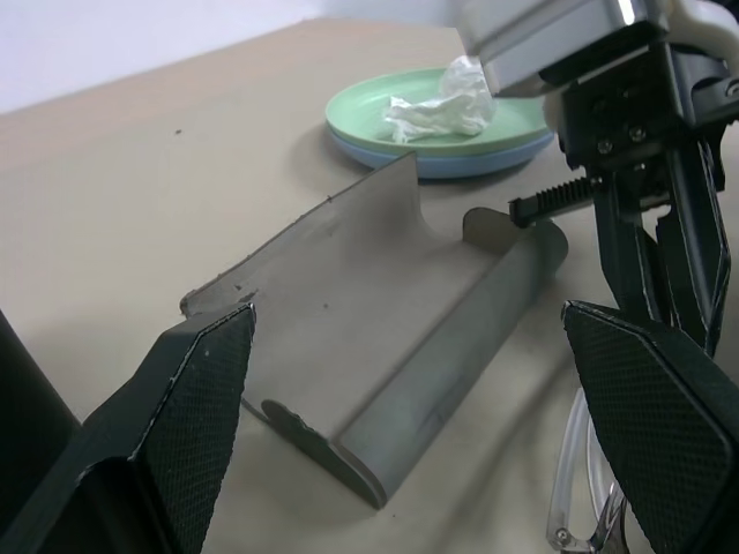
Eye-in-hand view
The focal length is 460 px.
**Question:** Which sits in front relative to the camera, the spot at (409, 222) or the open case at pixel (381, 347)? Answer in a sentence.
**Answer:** From the camera's viewpoint, the closer of the spot at (409, 222) and the open case at pixel (381, 347) is the open case at pixel (381, 347).

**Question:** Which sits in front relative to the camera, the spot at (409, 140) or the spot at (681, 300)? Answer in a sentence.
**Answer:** From the camera's viewpoint, the closer of the spot at (409, 140) and the spot at (681, 300) is the spot at (681, 300).

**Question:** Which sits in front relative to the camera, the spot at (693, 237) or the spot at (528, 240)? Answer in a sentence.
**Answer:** From the camera's viewpoint, the closer of the spot at (693, 237) and the spot at (528, 240) is the spot at (693, 237).

